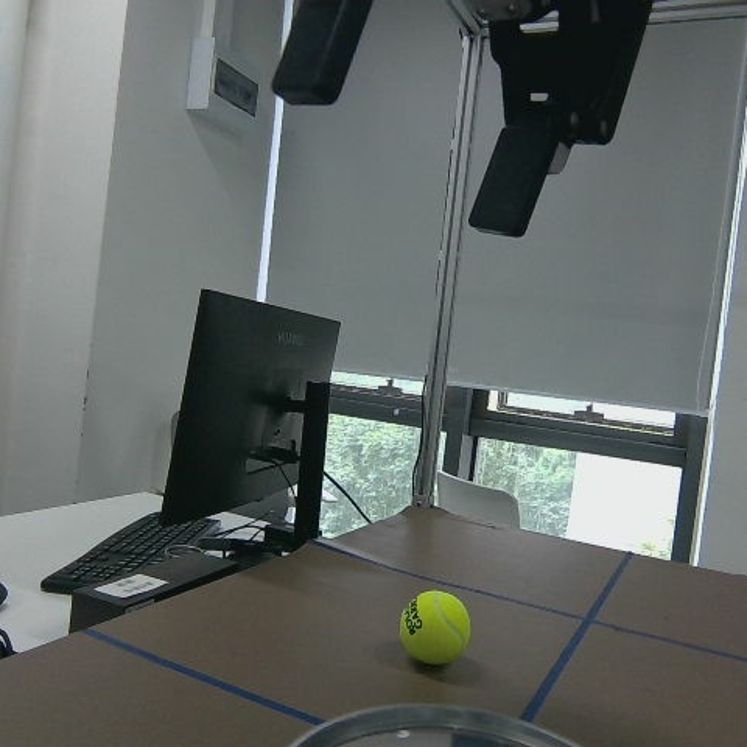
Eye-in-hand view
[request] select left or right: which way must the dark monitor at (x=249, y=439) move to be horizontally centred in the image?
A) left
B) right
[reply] B
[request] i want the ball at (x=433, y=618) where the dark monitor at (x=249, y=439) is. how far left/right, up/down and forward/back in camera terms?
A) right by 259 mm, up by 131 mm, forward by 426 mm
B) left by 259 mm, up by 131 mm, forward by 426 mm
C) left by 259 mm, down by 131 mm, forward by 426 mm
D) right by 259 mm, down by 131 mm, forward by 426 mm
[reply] B
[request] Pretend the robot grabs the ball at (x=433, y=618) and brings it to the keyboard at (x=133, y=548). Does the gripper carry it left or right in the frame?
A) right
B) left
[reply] B
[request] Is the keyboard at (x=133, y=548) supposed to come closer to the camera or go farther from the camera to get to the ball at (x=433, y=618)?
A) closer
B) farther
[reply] A
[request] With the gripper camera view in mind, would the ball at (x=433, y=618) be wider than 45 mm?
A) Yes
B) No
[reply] A
